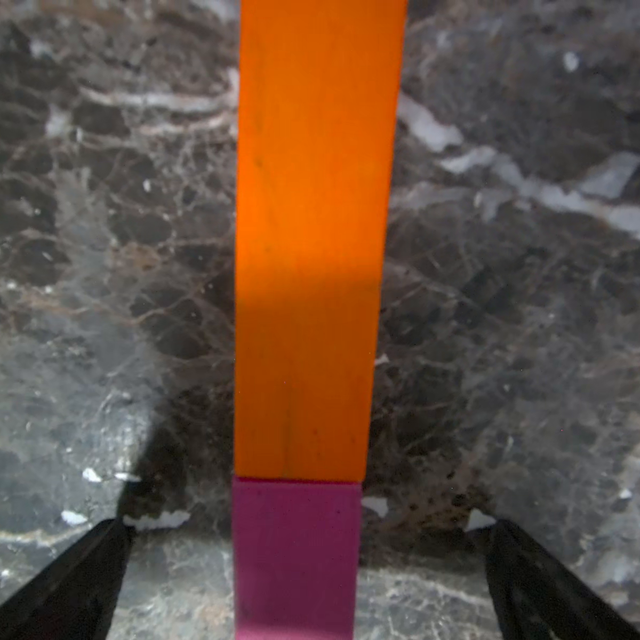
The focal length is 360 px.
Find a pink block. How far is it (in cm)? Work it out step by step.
Position in the image: (295, 521)
Endpoints: (234, 558), (357, 561)
Size in the image = √((357 − 234)² + (561 − 558)²) = 123 px
Physical size ≈ 2.8 cm
Distance = focal length × physical size / size in the image = 360 × 2.8 / 123 = 8.2 cm
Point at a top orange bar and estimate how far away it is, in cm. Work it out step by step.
Position in the image: (320, 49)
Endpoints: (236, 235), (384, 241)
Size in the image = √((384 − 236)² + (241 − 235)²) = 148 px
Physical size ≈ 2.8 cm
Distance = focal length × physical size / size in the image = 360 × 2.8 / 148 = 6.8 cm
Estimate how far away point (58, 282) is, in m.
0.084
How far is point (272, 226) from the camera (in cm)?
6.8
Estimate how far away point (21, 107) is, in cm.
7.7
